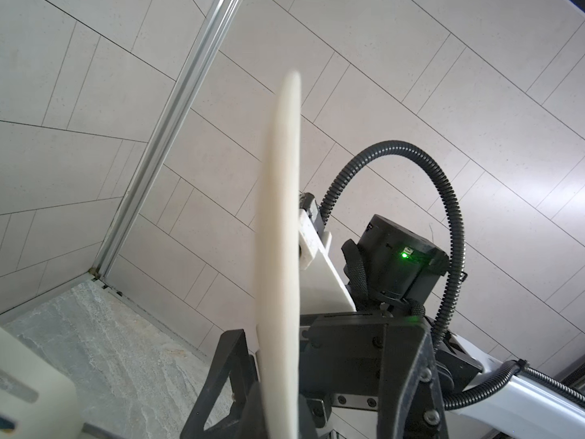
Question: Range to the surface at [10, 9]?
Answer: In this image, the depth of the surface at [10, 9] is roughly 0.248 m.

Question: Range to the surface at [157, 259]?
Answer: In this image, the depth of the surface at [157, 259] is roughly 0.641 m.

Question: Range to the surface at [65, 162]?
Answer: In this image, the depth of the surface at [65, 162] is roughly 0.392 m.

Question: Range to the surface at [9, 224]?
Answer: In this image, the depth of the surface at [9, 224] is roughly 0.358 m.

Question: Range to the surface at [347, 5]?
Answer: In this image, the depth of the surface at [347, 5] is roughly 0.548 m.

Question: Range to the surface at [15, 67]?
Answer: In this image, the depth of the surface at [15, 67] is roughly 0.273 m.

